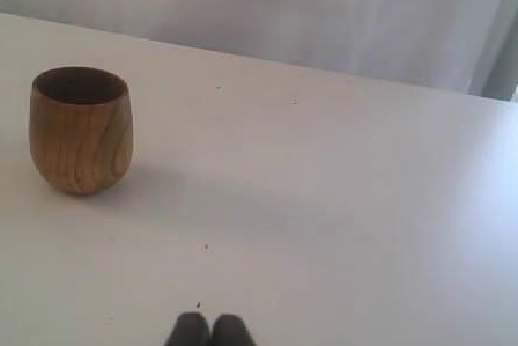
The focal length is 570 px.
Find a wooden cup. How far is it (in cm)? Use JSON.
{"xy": [81, 129], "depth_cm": 38.4}
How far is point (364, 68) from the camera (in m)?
0.75
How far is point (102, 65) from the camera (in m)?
0.64
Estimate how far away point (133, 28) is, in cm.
76.8
